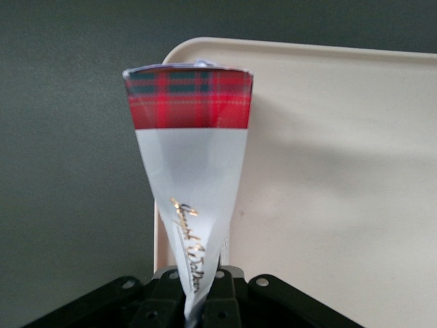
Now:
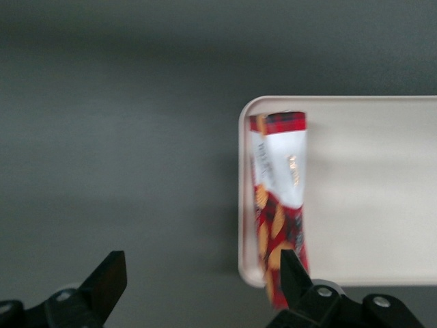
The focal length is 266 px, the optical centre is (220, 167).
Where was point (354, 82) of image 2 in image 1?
[369, 26]
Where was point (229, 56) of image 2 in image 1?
out of view
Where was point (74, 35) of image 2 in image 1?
out of view
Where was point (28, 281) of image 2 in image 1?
out of view
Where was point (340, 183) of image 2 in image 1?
[331, 204]
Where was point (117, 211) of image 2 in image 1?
out of view
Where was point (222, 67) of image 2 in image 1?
out of view
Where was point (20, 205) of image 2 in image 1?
out of view
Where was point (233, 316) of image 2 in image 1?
out of view
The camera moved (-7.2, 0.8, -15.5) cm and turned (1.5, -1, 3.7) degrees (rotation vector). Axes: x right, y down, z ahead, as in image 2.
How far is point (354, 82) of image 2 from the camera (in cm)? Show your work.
Match in image 1: (369, 26)
Lens distortion: small
Without the rotation = (369, 26) rotated by (-1.5, 1, -3.7) degrees = (364, 24)
Disparity in y = 24 − 82 = -58 px
Pixels from centre = 24 − 167 = -143 px
Depth = (focal length × move down − pixels from centre × move ahead) / disparity = (266 × 0.8 − (-143) × (-15.5)) / (-58) = (212.8 − 2216.5) / (-58) = -2003.7 / (-58) = 34.5 cm
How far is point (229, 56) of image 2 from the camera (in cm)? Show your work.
Match in image 1: out of view, so can't triangulate
Depth by eye ≈ 34.5 cm
